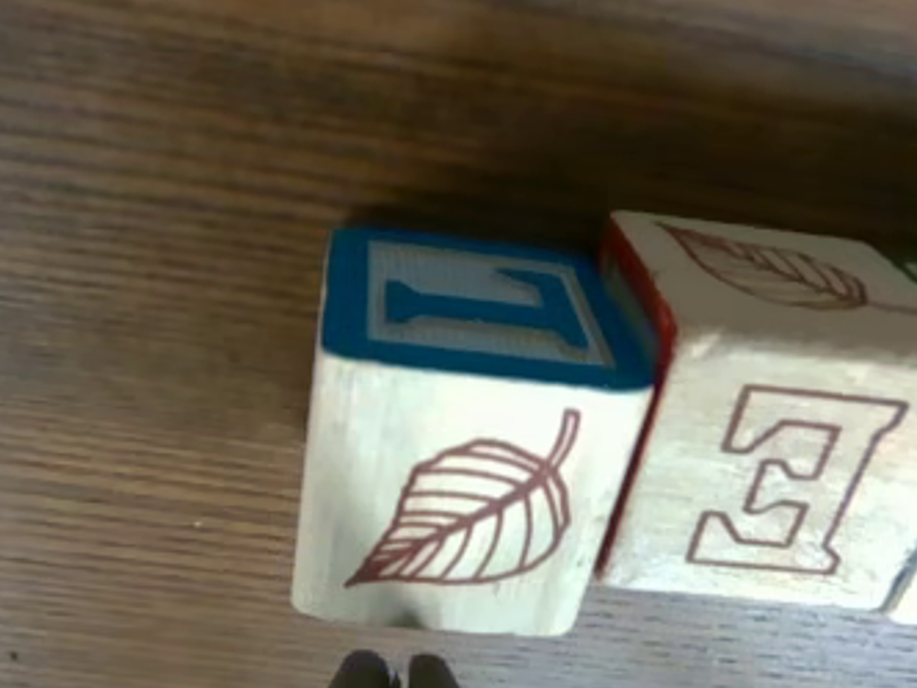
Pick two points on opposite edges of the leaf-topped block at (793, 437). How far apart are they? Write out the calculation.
Actual size ~ 3.9 cm
Endpoints: (779, 600), (811, 237)
Apparent size = sqrt((811 - 779)**2 + (600 - 237)**2) = 364 px
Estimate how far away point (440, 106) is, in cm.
9.5
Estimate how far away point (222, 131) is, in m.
0.096
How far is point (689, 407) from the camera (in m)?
0.078
